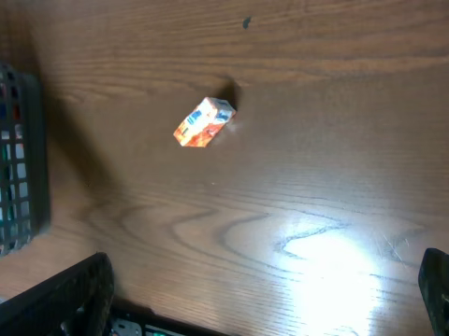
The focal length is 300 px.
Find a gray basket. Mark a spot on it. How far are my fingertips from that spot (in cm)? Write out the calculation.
Where the fingertips would meet: at (260, 277), depth ≈ 9.5 cm
Gray basket: at (7, 202), depth ≈ 53.2 cm
Ahead = object depth - fingertip depth = 53.2 - 9.5 = 43.7 cm
Right of the fingertips ≈ -45.0 cm
Down from the fingertips ≈ 2.8 cm
Total distance = √(ahead² + right² + down²) = √(43.7² + (-45.0)² + 2.8²) = 62.8 cm
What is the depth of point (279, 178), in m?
0.414
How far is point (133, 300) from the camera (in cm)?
55.0
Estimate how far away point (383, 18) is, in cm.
34.3
